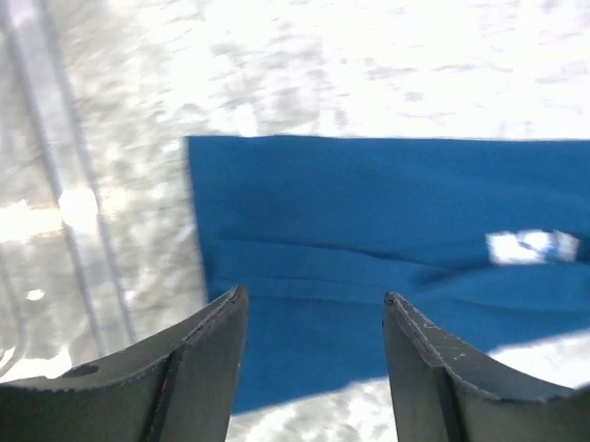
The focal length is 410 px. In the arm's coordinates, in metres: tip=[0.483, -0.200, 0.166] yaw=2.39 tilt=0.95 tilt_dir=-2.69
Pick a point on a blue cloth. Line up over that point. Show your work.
Blue cloth: at (326, 223)
Spot straight below the gripper: (229, 272)
Error right in the image ≈ 0.071 m
Error up in the image ≈ 0.037 m
Image right, in the arm's axes = (cos(yaw), sin(yaw)) = (cos(2.39), sin(2.39)) = (-0.731, 0.683)
Image up, in the arm's axes = (-sin(yaw), cos(yaw)) = (-0.683, -0.731)
Move = error right * image right + error up * image up = 0.071 * (-0.731, 0.683) + 0.037 * (-0.683, -0.731) = (-0.077, 0.021) m
Target = tip + move = (0.483, -0.200) + (-0.077, 0.021) = (0.406, -0.179) m
Distance to move = sqrt((-0.077)^2 + 0.021^2) = 0.080 m
Lined up to begin with (within 0.02 m)? 0.080 >= 0.02, so no
